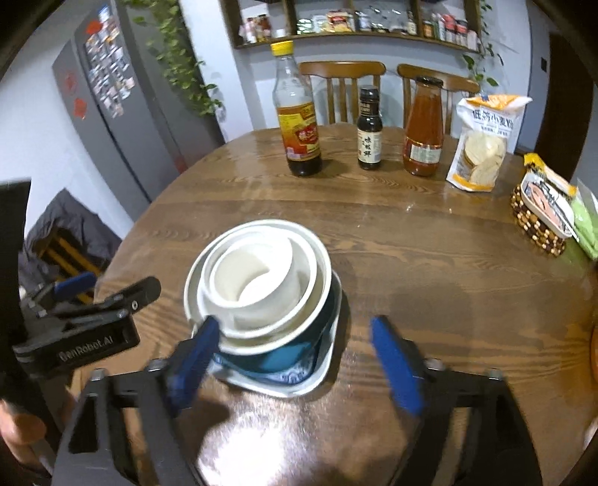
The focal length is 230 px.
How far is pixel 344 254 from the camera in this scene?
28.8 cm

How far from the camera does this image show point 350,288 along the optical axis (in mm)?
258

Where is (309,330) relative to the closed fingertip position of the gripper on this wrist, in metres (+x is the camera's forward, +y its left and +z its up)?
(0.076, -0.011, -0.033)

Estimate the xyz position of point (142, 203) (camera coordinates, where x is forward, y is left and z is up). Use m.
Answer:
(1.342, 1.101, 0.373)

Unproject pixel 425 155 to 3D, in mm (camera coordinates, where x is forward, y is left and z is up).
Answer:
(322, -220, 171)

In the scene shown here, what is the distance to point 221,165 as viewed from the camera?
1.627 ft

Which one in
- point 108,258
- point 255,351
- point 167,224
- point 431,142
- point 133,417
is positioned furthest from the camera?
point 108,258

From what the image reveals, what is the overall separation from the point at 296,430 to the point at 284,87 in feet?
1.42

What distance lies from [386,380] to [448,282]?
14.2 centimetres

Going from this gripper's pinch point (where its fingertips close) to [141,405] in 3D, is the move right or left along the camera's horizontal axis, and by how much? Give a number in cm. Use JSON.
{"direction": "left", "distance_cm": 5.0}

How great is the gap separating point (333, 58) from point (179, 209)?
1195 mm

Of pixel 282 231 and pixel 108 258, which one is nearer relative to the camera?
pixel 282 231

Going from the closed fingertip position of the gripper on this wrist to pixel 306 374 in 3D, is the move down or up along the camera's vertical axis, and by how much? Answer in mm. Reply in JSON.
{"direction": "down", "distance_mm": 75}

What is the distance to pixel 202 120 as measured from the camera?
1.14 meters

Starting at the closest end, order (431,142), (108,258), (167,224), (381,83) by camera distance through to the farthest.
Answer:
(431,142) < (167,224) < (108,258) < (381,83)

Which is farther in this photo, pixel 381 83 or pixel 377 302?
pixel 381 83

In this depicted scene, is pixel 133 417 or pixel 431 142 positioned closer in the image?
pixel 133 417

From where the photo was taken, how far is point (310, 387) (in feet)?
0.57

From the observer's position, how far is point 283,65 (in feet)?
0.84

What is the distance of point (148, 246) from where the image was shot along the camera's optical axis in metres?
0.37

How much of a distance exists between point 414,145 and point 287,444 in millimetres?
448

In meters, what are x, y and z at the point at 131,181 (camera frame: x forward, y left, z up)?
(1.179, 1.091, 0.490)

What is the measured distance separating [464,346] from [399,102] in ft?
4.44

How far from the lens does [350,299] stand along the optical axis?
0.25 m

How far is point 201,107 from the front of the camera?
1046 millimetres

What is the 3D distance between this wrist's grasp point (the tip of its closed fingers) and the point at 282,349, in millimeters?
86

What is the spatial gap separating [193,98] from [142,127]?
1.051ft
